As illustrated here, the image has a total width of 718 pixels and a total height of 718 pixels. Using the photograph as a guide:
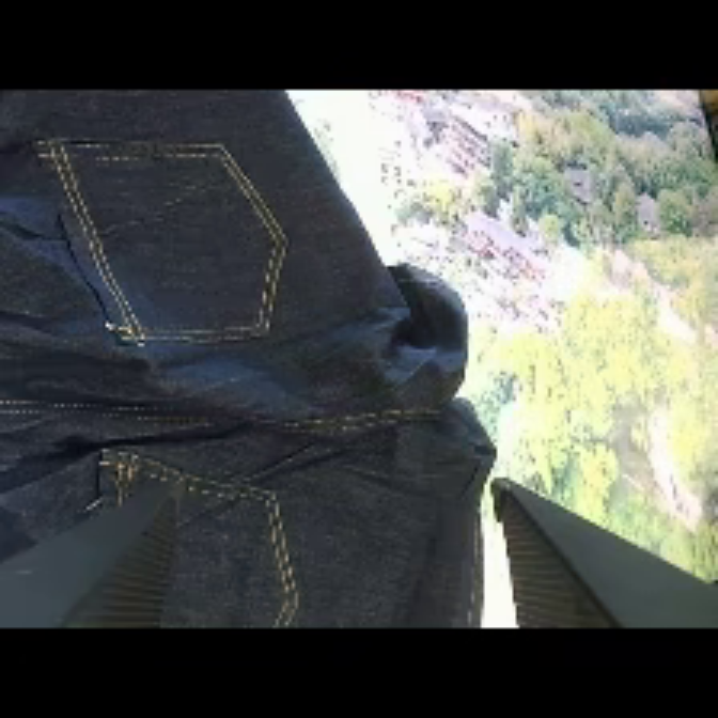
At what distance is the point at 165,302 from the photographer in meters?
0.429

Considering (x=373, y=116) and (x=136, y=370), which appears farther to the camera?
(x=373, y=116)

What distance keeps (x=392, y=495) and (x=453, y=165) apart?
292mm

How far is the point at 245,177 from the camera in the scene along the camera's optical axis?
0.475 m

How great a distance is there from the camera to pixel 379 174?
1.863 feet

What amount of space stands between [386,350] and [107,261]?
176mm

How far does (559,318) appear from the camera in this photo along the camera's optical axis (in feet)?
2.179

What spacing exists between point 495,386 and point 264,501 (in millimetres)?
235

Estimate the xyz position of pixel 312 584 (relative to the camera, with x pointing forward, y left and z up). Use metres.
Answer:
(0.445, 0.013, -0.123)

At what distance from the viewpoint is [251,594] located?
429 mm

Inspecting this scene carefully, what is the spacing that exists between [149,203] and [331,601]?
0.252 metres

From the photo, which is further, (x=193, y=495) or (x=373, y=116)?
(x=373, y=116)

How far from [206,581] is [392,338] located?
0.615 ft

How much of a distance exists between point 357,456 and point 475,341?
6.63 inches

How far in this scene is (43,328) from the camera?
0.387 m

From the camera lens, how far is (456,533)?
49.0cm

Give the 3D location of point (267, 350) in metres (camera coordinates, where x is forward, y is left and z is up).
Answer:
(0.459, 0.040, 0.012)

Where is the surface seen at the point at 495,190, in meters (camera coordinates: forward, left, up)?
(0.649, -0.135, 0.153)

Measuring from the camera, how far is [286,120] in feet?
1.613

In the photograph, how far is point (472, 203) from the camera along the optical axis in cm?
62.7
